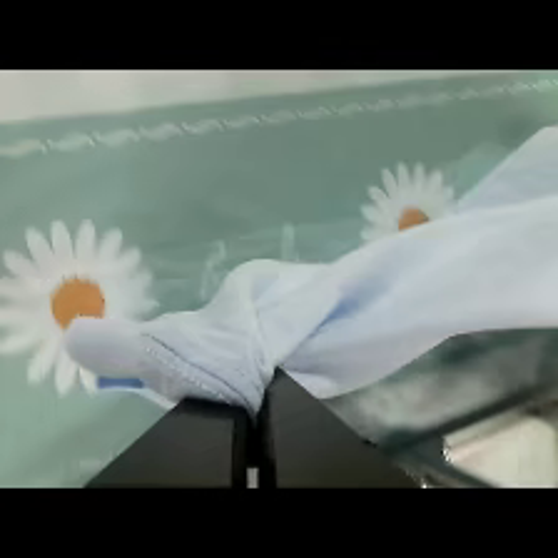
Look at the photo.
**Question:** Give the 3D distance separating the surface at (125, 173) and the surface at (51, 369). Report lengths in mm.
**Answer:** 159

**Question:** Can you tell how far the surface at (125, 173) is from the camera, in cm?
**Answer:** 46.2

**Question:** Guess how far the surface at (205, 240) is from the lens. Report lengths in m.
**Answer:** 0.487

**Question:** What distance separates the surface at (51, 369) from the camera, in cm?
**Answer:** 43.9

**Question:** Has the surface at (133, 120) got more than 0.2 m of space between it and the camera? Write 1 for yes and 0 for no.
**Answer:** 1

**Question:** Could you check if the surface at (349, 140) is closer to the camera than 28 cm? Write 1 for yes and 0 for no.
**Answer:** 0

